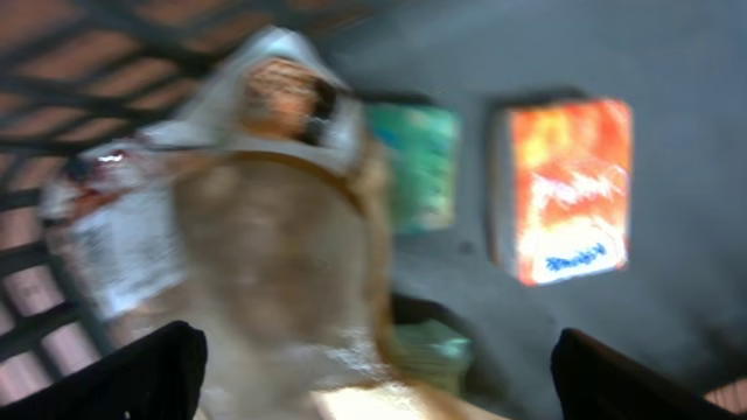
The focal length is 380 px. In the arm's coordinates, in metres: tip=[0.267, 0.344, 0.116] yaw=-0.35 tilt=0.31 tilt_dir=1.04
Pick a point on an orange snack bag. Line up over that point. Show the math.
Orange snack bag: at (572, 138)
Where the gripper would land: (367, 304)
Error right in the image ~ 0.086 m
Error up in the image ~ 0.055 m
Image right, in the arm's axes = (cos(yaw), sin(yaw)) = (cos(-0.35), sin(-0.35)) = (0.939, -0.343)
Image up, in the arm's axes = (-sin(yaw), cos(yaw)) = (0.343, 0.939)
Move = error right * image right + error up * image up = 0.086 * (0.939, -0.343) + 0.055 * (0.343, 0.939) = (0.100, 0.022) m
Goal = tip + move = (0.267, 0.344) + (0.100, 0.022) = (0.367, 0.366) m
Distance to move = sqrt(0.100**2 + 0.022**2) = 0.102 m
Already lined up (within 0.02 m)? 0.102 >= 0.02, so no
